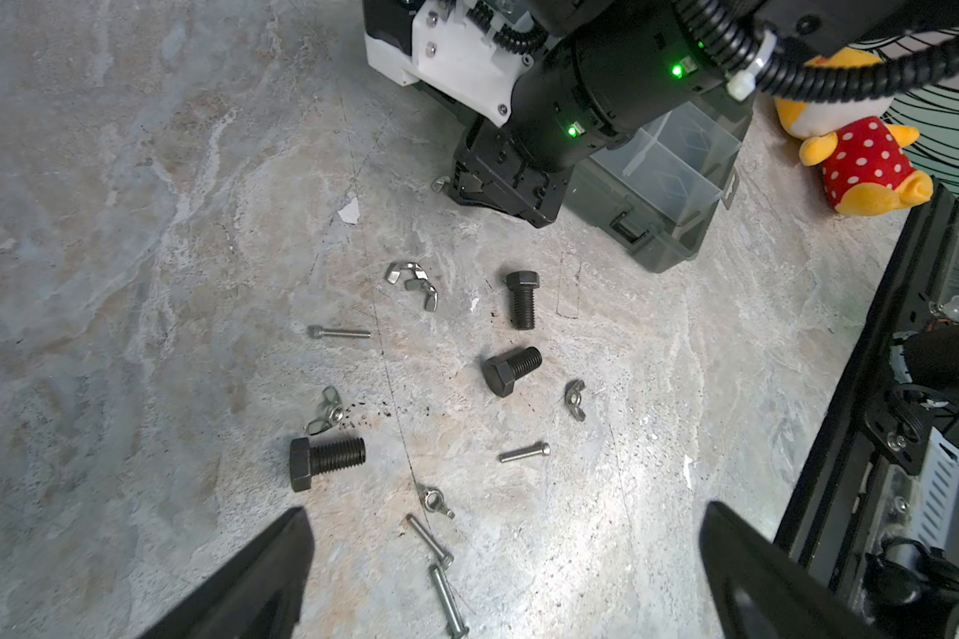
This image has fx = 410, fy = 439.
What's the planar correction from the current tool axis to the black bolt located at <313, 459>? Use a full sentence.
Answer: Aligning the claw with the black bolt located at <313, 459> in the end effector's frame takes 112 mm left and 100 mm down.
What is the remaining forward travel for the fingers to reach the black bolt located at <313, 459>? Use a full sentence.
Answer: The remaining forward travel before the fingers are even with the black bolt located at <313, 459> is 104 mm.
